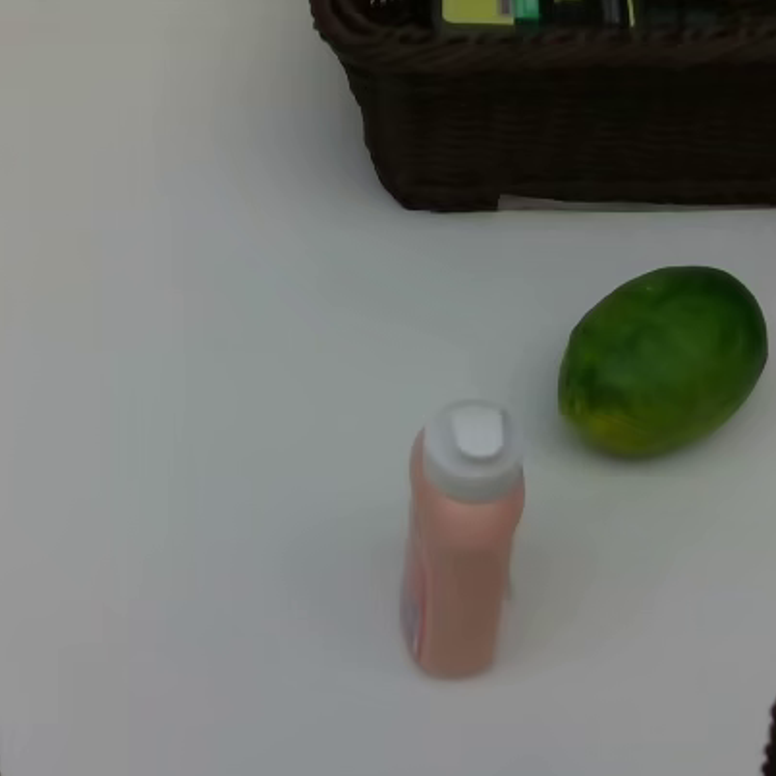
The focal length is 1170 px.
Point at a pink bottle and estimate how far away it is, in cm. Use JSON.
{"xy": [468, 493], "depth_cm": 31.9}
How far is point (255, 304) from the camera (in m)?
0.51
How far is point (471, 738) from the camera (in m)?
0.39
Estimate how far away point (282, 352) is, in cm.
49.2
